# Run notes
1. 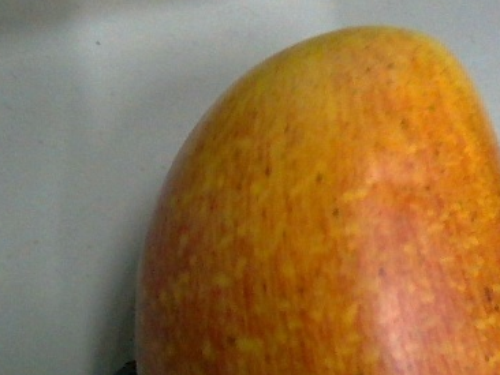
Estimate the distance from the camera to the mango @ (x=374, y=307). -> 5.7 cm
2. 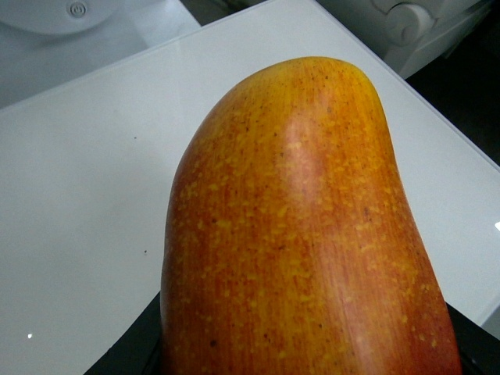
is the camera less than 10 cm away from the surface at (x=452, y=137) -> no
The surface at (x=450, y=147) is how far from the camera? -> 23.9 cm
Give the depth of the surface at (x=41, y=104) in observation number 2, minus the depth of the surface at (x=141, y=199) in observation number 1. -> 10.7 cm
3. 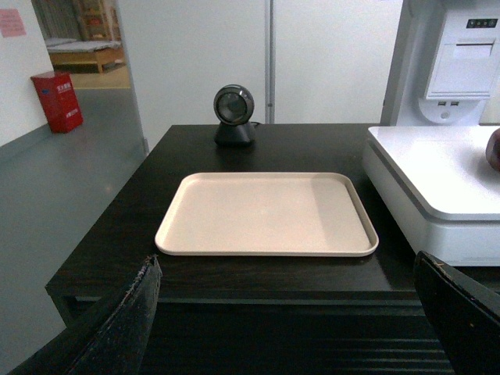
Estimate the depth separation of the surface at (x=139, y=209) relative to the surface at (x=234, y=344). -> 11.4 cm
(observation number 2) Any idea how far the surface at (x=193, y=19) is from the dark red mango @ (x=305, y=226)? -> 26.7 cm
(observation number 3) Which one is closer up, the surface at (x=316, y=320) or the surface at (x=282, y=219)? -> the surface at (x=316, y=320)
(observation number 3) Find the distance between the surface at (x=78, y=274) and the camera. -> 39.3 cm
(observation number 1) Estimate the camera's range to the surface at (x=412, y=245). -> 6.0 cm
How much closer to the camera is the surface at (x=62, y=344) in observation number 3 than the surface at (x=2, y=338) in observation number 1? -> 4.0 cm
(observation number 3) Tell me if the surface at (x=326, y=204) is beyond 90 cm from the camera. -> no
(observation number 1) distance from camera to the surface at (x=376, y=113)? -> 6.7 cm
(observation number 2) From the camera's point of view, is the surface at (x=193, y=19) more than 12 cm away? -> yes
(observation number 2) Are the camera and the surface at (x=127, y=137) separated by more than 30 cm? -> no
